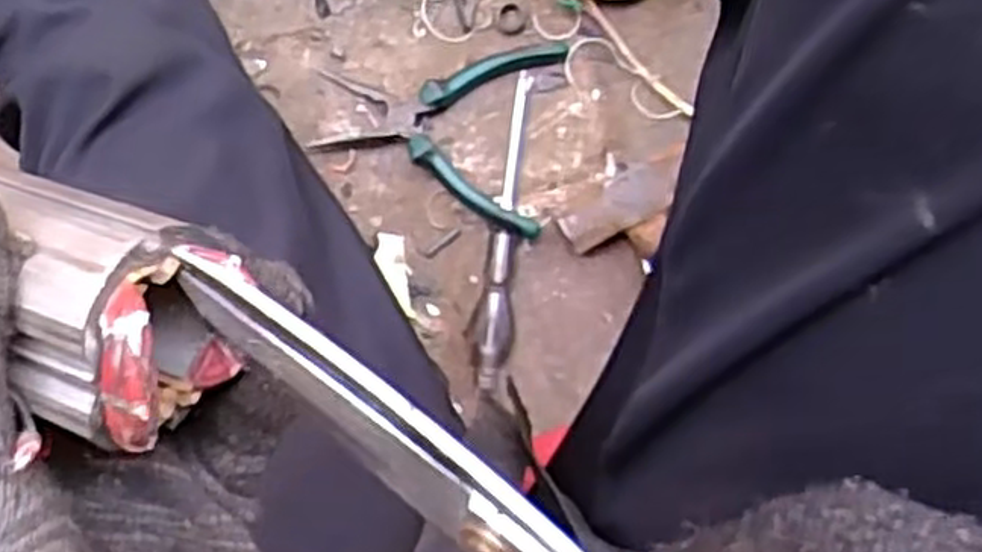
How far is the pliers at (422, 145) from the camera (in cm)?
69.5
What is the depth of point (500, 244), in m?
0.688
